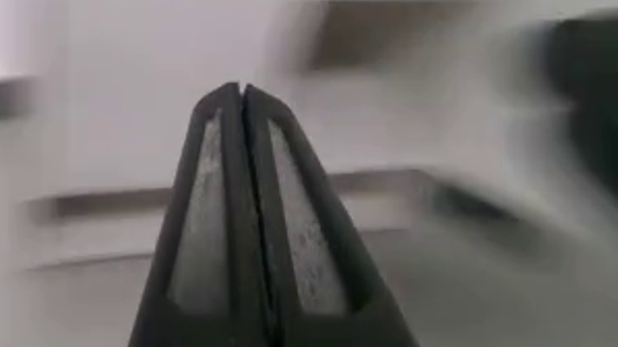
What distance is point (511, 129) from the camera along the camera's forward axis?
2.228 feet

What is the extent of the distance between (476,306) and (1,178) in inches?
21.66

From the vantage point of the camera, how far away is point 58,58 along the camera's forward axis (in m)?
0.462

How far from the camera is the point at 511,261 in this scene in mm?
867

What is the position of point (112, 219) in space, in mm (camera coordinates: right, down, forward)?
(-208, 50, 694)

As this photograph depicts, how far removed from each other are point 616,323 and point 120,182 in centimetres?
59.8

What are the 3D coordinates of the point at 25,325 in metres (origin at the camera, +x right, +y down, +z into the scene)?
(-0.272, 0.148, 0.621)

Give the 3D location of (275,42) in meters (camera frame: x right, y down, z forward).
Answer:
(-0.028, -0.106, 0.549)

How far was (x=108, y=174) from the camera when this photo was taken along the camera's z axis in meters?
0.584

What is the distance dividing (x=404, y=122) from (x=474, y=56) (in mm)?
105

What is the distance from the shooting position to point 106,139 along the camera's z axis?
550 mm

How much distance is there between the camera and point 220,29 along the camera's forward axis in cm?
51.2

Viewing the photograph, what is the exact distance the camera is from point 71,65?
1.550 feet

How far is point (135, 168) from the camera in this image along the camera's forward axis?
59.6cm

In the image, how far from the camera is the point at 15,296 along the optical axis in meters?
0.633
